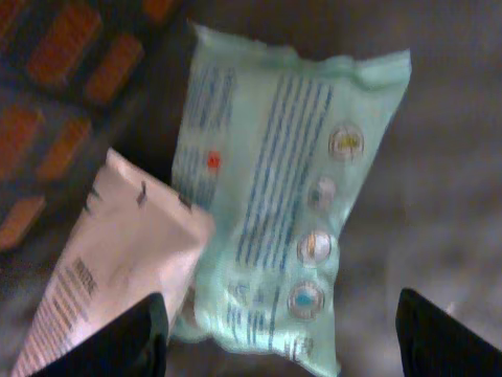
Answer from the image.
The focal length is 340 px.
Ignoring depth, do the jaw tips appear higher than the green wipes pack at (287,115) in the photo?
No.
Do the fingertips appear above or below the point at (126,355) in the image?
Above.
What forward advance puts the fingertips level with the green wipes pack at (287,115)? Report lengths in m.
0.037 m.
